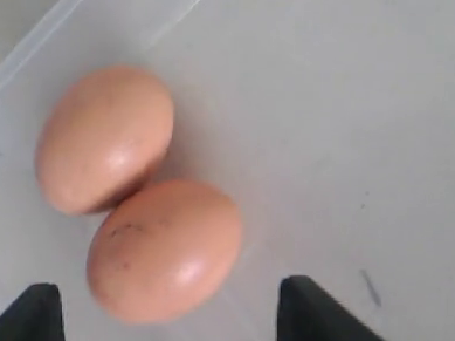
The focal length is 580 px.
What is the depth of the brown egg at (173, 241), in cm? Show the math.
Actual size: about 5.2 cm
Edge pixels: (106, 309), (222, 193)
Apparent size = sqrt((222 - 106)^2 + (309 - 193)^2) = 164 px
Depth = focal length * actual size / apparent size = 580 * 5.2 / 164 = 18.4 cm
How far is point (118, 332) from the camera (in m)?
0.24
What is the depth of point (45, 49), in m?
0.24
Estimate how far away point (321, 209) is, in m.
0.20
